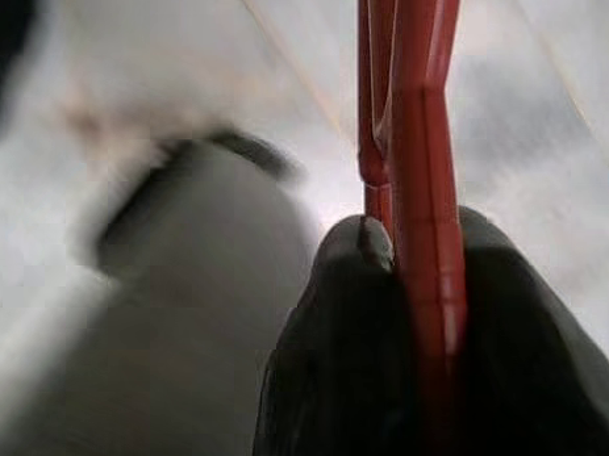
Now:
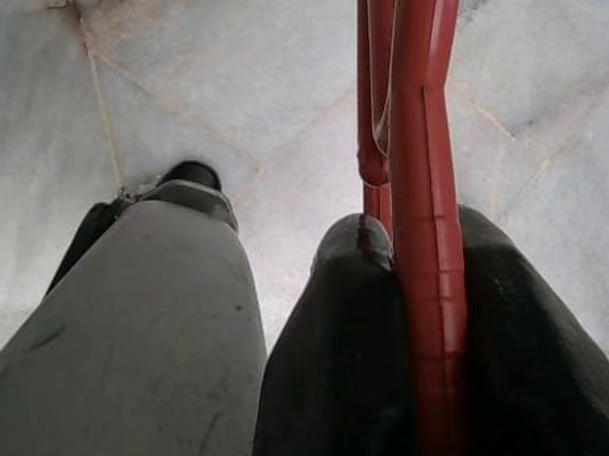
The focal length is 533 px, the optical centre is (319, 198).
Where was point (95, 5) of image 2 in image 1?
[110, 123]
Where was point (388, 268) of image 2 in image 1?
on the gripper
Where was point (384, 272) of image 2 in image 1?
on the gripper
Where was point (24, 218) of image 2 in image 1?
[0, 304]
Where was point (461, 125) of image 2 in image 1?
hidden
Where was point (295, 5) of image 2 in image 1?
[303, 163]
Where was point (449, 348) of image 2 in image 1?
on the gripper
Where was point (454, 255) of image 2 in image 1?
on the gripper
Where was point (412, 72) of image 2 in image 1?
on the gripper
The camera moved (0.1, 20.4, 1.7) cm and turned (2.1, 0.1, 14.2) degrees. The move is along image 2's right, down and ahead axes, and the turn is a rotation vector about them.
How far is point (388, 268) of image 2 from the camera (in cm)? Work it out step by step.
Match in image 1: it moves with the camera, so can't triangulate
Estimated depth ≈ 6.4 cm
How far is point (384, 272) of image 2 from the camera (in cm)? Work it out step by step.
Match in image 1: it moves with the camera, so can't triangulate
Estimated depth ≈ 6.3 cm
